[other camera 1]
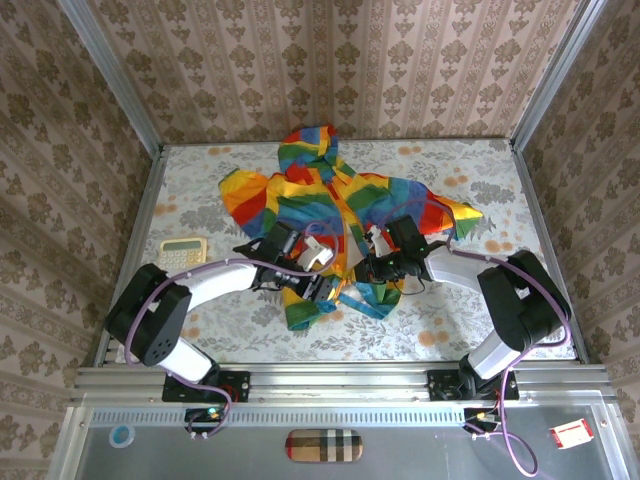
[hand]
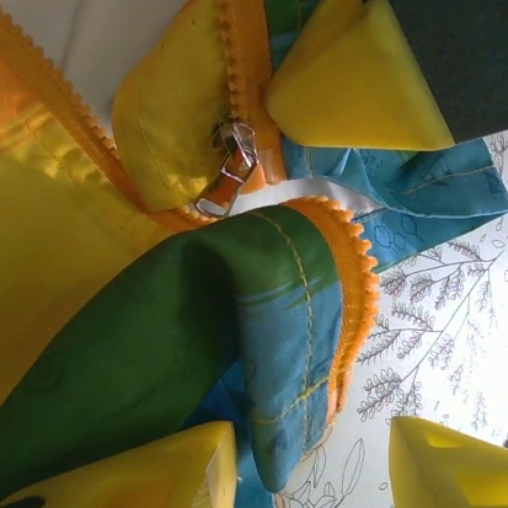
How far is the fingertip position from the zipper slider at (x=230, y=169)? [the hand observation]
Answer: Something like 0.066 m.
